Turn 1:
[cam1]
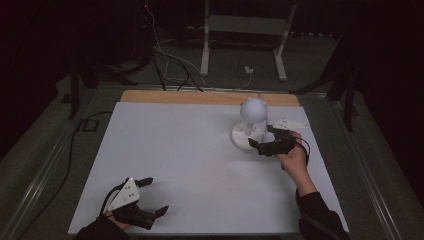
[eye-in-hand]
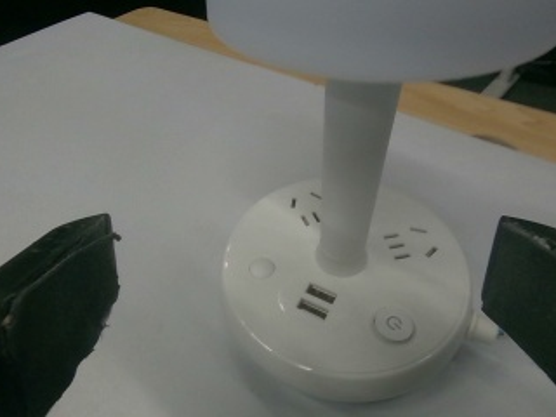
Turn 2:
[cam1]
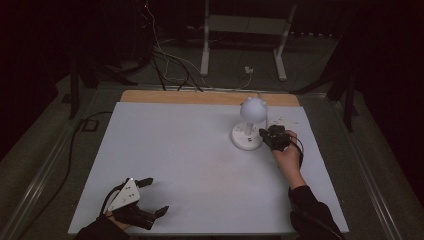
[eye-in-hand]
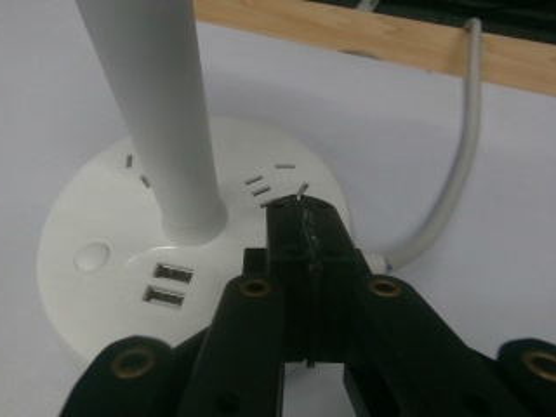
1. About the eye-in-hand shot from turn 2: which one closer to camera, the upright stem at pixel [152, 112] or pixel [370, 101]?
the upright stem at pixel [152, 112]
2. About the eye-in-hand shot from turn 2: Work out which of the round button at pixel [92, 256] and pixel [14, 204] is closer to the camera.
the round button at pixel [92, 256]
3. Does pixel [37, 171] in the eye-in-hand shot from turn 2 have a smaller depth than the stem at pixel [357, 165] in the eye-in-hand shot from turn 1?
no
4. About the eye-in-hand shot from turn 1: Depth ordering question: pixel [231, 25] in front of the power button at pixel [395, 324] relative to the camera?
yes
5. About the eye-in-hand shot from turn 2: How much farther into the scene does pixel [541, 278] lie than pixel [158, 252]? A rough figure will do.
3 centimetres
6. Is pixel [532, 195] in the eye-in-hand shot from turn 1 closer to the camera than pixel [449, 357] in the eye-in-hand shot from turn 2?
no
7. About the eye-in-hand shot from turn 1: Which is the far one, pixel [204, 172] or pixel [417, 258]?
pixel [204, 172]
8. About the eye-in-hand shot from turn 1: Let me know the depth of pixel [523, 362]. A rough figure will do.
18 centimetres
